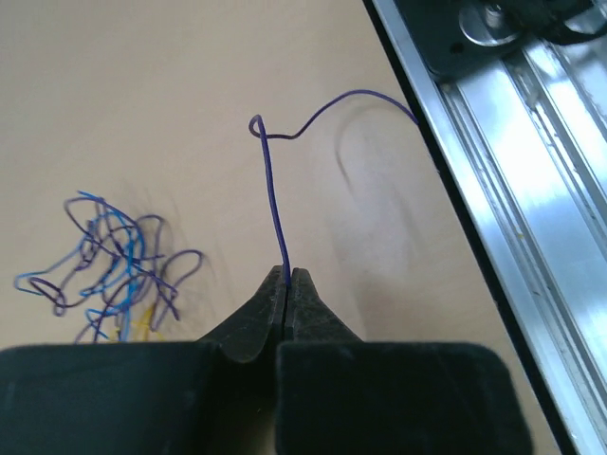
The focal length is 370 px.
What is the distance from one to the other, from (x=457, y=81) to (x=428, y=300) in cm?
10.5

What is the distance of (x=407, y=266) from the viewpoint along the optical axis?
0.18 meters

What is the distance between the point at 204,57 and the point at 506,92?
0.629ft

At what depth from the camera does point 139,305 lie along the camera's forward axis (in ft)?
0.86

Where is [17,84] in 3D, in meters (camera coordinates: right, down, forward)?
(-0.287, -0.147, 0.365)

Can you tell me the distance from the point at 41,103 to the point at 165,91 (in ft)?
0.54

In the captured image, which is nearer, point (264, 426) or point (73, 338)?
point (264, 426)

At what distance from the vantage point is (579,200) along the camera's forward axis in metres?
0.15

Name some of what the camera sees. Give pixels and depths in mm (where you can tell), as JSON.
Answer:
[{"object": "purple wire", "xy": [272, 190]}, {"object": "aluminium rail", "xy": [512, 142], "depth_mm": 160}]

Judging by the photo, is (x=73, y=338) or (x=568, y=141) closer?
(x=568, y=141)

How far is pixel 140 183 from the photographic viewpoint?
0.27 meters

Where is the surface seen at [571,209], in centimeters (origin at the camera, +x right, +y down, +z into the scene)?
(10.8, -0.9, 14.9)

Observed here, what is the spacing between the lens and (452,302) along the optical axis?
0.556ft

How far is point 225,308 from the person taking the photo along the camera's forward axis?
0.747ft

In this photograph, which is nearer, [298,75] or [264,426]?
[264,426]

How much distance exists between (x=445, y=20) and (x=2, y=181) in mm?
416

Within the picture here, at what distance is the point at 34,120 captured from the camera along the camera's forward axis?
1.133ft

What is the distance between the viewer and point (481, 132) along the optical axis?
16.7 cm
